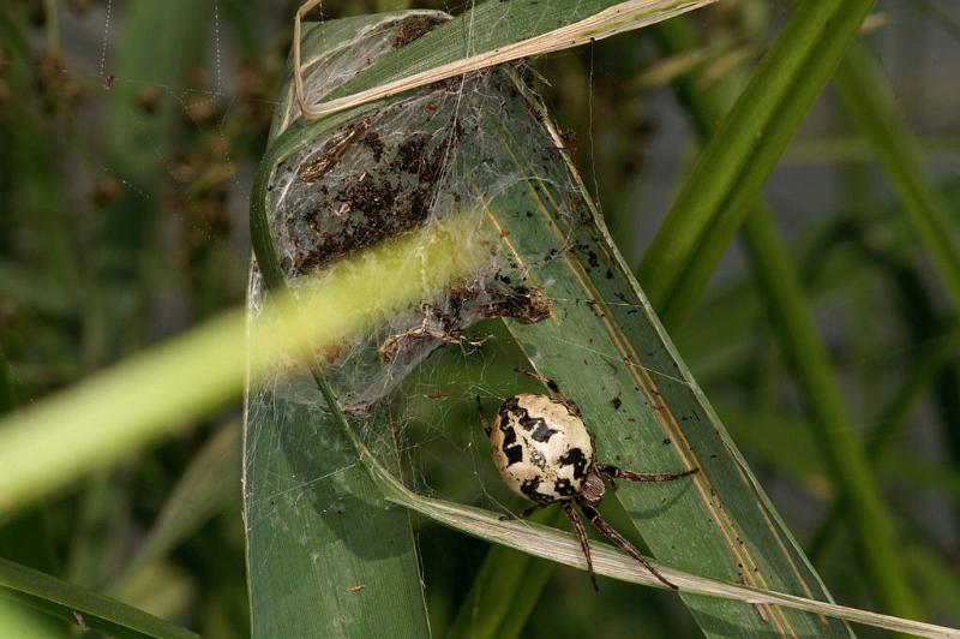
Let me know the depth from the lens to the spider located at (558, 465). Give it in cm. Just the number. 11.1
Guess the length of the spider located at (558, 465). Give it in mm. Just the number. 25
